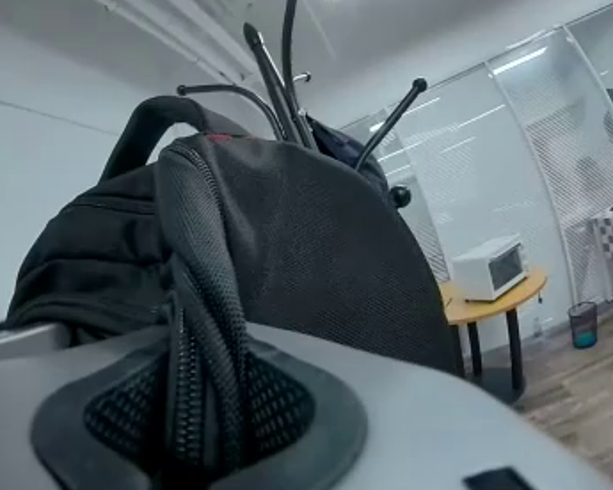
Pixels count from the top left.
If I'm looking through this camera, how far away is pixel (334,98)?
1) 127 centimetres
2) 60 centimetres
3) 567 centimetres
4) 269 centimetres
4)

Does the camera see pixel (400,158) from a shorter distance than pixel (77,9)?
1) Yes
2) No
2)

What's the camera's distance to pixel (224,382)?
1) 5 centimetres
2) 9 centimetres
2)

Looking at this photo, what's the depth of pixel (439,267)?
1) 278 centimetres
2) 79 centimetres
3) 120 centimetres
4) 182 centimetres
1)

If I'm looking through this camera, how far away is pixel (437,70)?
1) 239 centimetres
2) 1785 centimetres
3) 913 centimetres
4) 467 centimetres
1)

